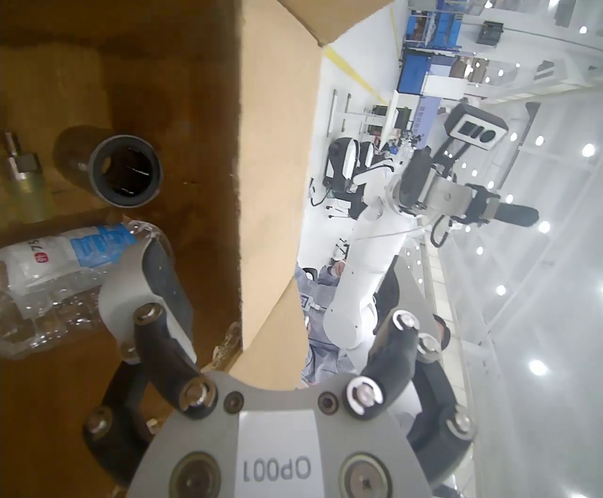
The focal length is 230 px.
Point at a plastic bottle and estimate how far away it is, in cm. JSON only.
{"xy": [51, 279], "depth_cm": 15.0}
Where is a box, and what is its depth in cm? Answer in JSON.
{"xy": [66, 78], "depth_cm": 15.0}
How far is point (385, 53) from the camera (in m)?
4.10
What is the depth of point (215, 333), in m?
0.21
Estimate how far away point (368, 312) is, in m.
0.51
